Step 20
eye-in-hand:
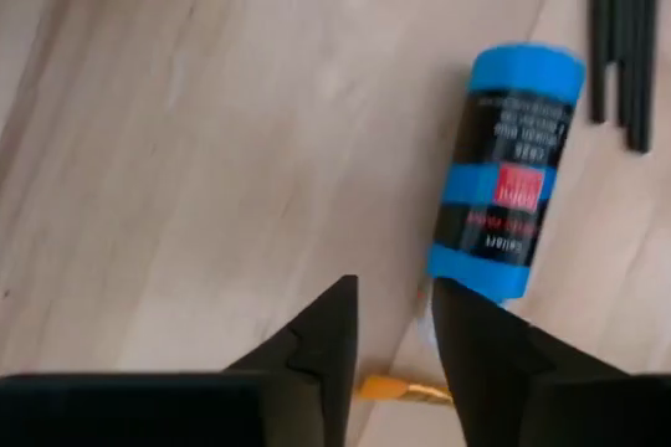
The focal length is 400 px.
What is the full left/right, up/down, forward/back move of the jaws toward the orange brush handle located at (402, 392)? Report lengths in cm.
0.6 cm right; 5.7 cm down; 2.7 cm forward

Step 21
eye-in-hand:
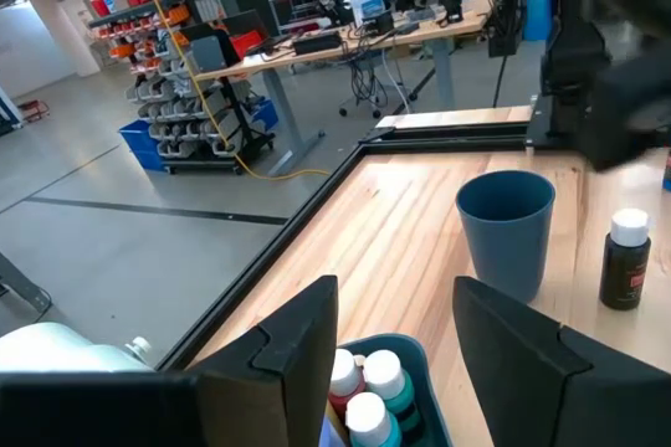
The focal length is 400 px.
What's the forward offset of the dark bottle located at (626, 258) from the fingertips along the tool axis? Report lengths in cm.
22.5 cm

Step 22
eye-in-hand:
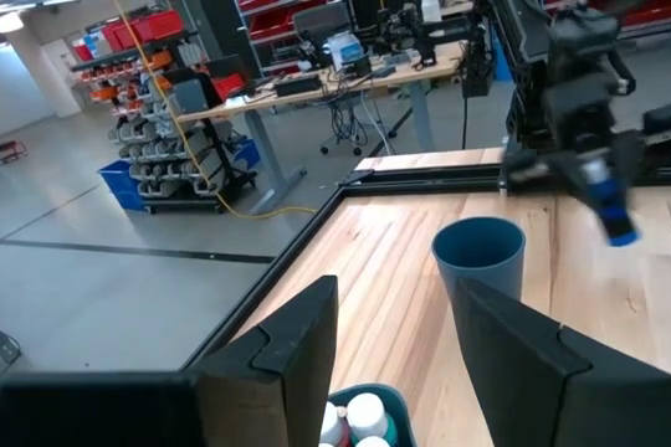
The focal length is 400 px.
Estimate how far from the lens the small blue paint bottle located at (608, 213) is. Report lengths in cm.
40.9 cm

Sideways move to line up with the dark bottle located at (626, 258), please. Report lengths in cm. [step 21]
22.3 cm right

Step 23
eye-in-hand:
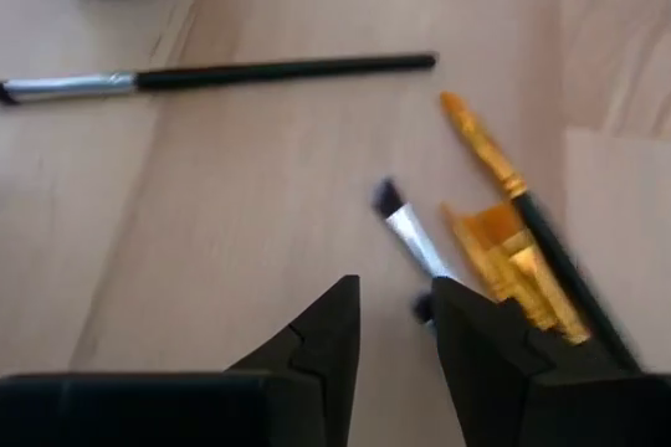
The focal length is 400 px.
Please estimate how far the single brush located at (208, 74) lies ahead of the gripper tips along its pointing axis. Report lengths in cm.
5.5 cm

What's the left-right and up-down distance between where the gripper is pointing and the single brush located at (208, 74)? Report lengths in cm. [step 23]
6.5 cm left; 5.8 cm up

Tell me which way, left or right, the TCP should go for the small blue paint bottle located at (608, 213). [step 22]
right

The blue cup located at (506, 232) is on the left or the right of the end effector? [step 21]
right

